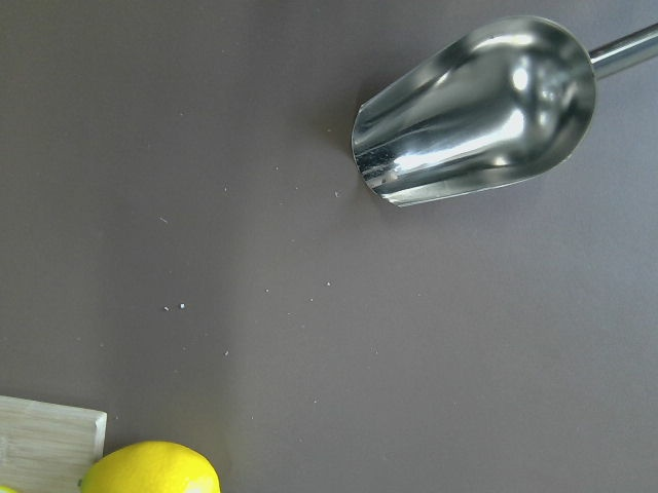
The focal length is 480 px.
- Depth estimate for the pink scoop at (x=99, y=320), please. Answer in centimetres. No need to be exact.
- Can't see any pink scoop
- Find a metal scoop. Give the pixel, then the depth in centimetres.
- (x=473, y=109), 30 centimeters
